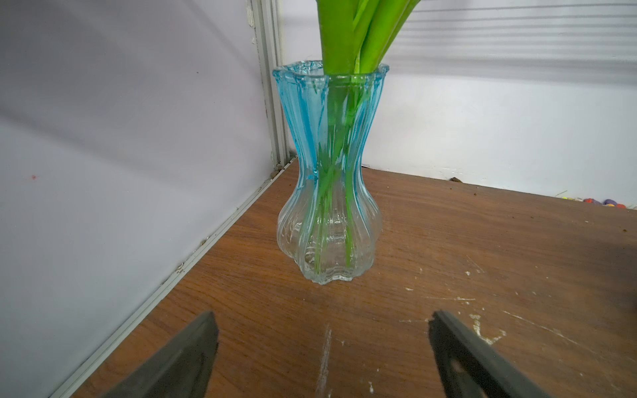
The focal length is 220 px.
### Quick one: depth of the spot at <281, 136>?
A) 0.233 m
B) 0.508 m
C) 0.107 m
B

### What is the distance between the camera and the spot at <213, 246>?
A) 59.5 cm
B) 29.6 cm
B

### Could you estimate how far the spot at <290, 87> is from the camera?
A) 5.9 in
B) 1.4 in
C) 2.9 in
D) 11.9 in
A

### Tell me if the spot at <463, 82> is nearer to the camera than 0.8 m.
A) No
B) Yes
B

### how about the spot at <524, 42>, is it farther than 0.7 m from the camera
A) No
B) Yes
A

